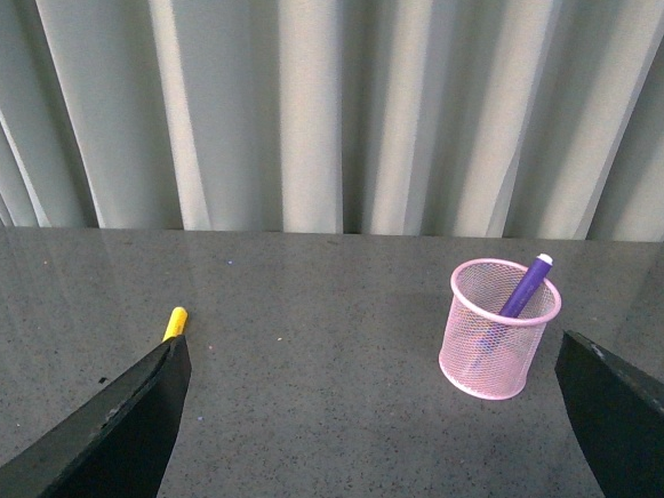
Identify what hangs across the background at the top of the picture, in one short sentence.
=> It is a pale grey curtain.
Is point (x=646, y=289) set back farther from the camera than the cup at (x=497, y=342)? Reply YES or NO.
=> YES
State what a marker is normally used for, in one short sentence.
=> A marker is normally used for writing or drawing.
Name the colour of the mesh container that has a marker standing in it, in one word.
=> Pink.
